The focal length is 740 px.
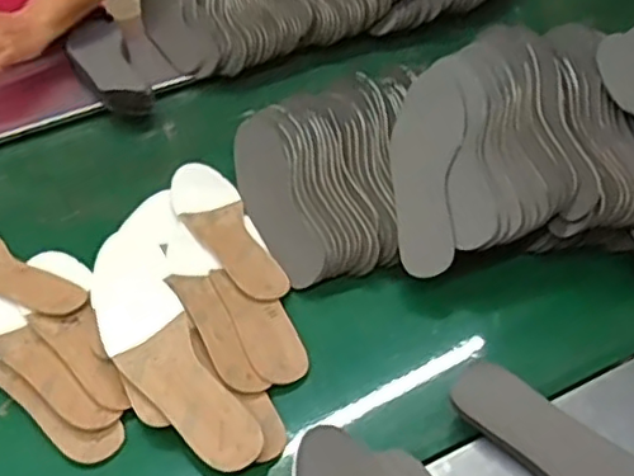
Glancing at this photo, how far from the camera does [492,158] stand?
780mm

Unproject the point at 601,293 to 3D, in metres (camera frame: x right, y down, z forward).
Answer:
(0.291, 0.058, 0.742)

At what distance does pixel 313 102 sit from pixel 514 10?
18.95 inches

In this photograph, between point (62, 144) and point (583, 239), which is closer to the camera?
point (583, 239)

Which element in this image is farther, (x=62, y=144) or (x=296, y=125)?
(x=62, y=144)

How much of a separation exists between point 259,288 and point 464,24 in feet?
2.020

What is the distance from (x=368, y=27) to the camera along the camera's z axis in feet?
3.627

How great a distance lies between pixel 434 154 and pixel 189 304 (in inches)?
12.27

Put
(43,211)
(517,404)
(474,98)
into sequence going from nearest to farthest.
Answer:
1. (517,404)
2. (474,98)
3. (43,211)

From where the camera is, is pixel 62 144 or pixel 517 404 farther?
pixel 62 144

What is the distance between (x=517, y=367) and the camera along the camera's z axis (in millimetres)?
714

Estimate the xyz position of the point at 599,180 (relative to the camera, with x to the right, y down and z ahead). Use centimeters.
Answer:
(28.0, -5.6, 72.8)

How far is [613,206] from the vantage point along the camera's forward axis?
0.722 meters

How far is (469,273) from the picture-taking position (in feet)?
2.534

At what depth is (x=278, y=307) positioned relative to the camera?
751mm

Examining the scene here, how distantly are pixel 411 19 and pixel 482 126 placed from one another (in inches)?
14.48

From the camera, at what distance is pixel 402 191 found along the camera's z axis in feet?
2.646

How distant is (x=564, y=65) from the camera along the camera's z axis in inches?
31.79

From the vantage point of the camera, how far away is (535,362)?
2.344 feet

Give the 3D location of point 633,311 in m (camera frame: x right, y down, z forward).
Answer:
(0.321, 0.075, 0.735)

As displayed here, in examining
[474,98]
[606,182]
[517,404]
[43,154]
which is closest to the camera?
[517,404]

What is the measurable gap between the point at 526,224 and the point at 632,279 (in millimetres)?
126

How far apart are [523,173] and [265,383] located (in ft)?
1.104
